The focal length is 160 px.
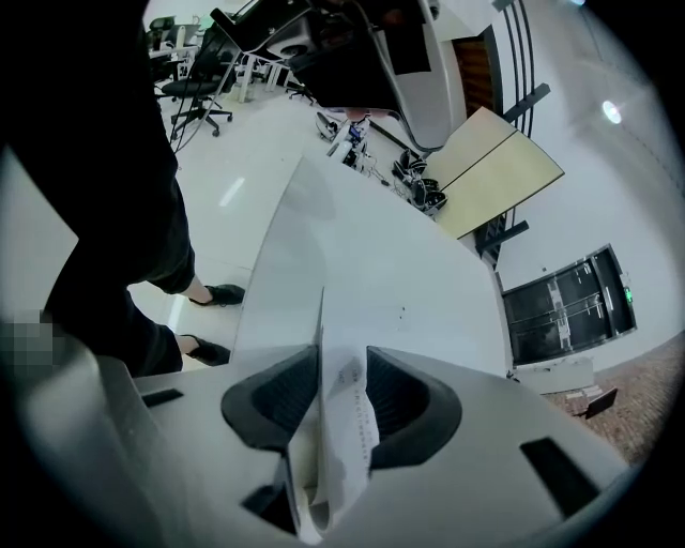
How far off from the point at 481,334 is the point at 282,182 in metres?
1.390

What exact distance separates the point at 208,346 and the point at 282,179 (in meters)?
1.200

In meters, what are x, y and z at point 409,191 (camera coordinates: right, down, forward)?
(1.053, -1.245, 2.283)

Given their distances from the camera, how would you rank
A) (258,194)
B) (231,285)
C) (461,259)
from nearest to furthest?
(461,259) < (231,285) < (258,194)

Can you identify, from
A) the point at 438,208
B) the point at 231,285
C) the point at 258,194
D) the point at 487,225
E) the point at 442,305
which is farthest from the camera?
the point at 487,225

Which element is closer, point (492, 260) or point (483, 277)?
point (483, 277)

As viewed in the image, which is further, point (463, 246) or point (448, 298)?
point (463, 246)

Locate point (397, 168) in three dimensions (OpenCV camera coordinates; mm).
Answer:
(869, -1601, 2224)

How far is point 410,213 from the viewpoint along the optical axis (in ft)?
0.884

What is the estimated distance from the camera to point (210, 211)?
79.1 centimetres

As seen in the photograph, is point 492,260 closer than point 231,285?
No

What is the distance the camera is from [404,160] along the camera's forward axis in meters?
2.300

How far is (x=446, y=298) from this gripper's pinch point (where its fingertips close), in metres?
0.210

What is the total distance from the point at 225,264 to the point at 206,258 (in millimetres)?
116

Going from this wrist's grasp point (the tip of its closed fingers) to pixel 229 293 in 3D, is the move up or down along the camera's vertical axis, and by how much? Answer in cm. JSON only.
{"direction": "down", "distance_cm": 5.3}

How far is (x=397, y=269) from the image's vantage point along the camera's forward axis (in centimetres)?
19.5

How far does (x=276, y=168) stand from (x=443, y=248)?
54.71 inches

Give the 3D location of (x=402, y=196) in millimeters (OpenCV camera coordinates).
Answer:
(853, -1040, 2079)

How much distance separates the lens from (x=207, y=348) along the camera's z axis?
0.521 meters

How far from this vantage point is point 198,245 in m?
0.699

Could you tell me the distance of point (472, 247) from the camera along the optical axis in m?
3.014

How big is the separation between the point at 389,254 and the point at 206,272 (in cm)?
88.8

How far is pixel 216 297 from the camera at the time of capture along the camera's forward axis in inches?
23.65

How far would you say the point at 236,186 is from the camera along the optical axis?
3.044 ft

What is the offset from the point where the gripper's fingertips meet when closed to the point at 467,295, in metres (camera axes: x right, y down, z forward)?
(0.251, -0.002, 0.162)

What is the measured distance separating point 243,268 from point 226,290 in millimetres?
176

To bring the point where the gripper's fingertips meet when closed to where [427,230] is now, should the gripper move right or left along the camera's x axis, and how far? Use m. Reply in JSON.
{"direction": "right", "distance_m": 0.167}
